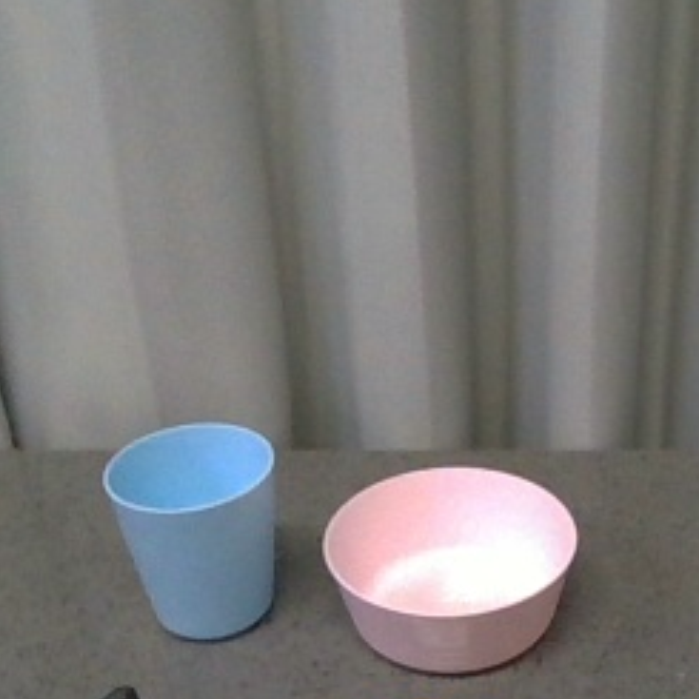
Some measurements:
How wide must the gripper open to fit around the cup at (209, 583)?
6.7cm or so.
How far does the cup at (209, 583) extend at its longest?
That's around 10.3cm.
